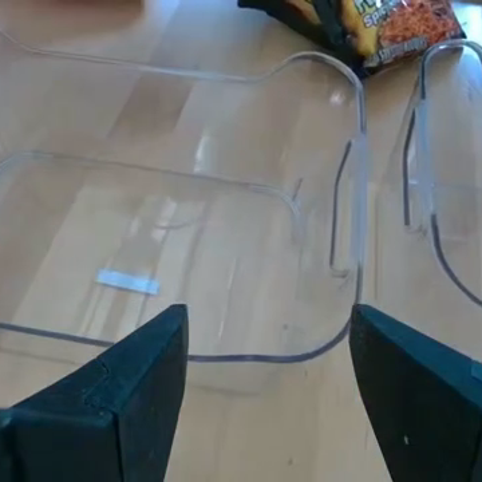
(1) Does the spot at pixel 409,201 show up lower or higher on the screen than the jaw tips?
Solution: Higher
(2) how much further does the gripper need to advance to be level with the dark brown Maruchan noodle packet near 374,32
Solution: 11.2 inches
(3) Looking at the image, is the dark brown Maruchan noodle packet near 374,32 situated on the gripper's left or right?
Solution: Right
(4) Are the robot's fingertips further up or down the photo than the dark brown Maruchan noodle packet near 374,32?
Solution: Down
